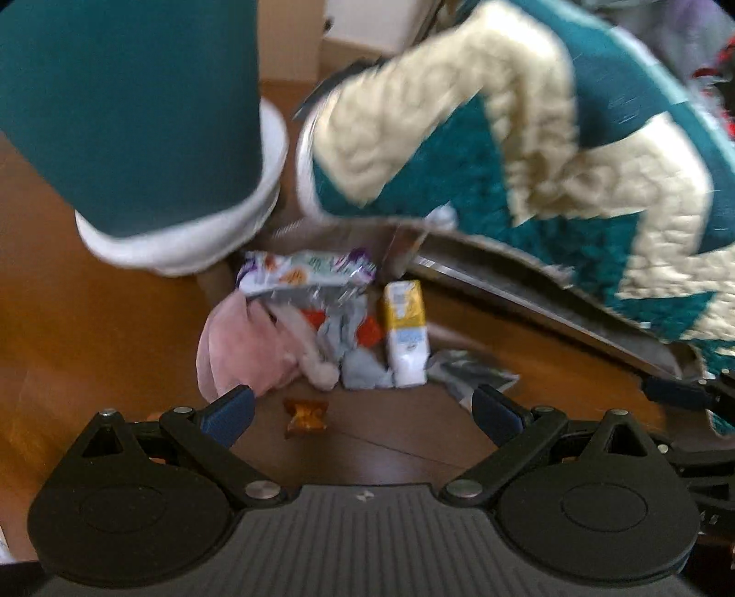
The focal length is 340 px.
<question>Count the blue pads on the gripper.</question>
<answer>There are two blue pads.</answer>
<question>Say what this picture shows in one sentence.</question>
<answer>A black gripper with blue pads is held over a brown wooden floor where wrappers, a pink item and a yellow-and-white package lie beside a teal-and-cream quilt.</answer>
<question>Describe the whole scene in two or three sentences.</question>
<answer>A cluster of small items, including crumpled packaging, something soft and pink, and a yellow-and-white package, sits on a brown wooden floor. A large teal container with a white base stands at the upper left, and a teal-and-cream quilt hangs at the upper right. Parts of a black gripper fill the bottom of the view.</answer>
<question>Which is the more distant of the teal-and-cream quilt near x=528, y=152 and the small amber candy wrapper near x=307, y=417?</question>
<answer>the small amber candy wrapper</answer>
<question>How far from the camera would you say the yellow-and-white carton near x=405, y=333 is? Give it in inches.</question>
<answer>16.8 in</answer>
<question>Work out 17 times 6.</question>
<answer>It's 102.</answer>
